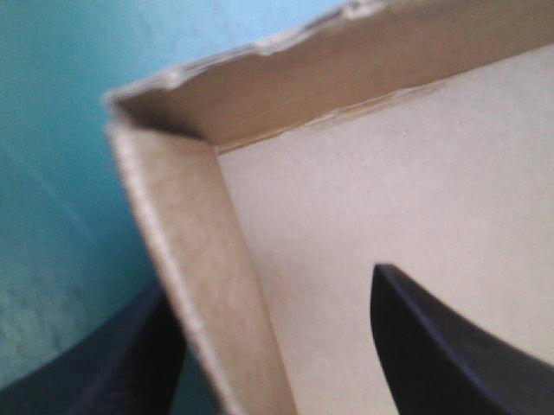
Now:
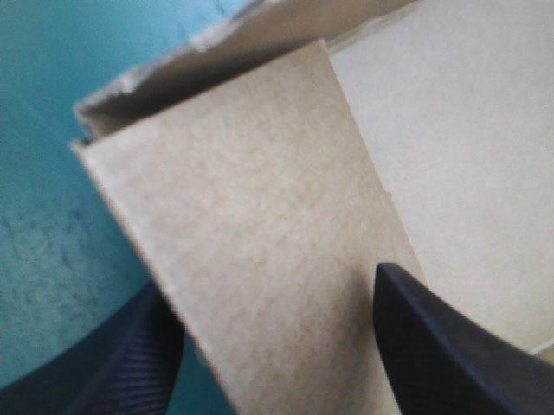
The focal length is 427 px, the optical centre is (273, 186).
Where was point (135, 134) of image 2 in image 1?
moved
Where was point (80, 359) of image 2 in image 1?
on the gripper
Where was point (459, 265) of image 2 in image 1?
hidden
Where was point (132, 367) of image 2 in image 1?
on the gripper
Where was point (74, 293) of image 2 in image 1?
hidden
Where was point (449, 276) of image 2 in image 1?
hidden
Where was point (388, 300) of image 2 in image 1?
on the gripper
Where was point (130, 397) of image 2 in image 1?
on the gripper
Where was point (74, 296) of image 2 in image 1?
hidden
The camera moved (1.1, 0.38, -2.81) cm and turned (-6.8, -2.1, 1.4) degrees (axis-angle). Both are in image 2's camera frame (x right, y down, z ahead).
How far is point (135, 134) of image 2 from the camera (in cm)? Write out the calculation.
Same point in image 1: it moved, so can't triangulate
Depth by eye ≈ 7.5 cm
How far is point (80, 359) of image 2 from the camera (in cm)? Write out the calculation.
Same point in image 1: it moves with the camera, so can't triangulate
Depth by eye ≈ 7.6 cm
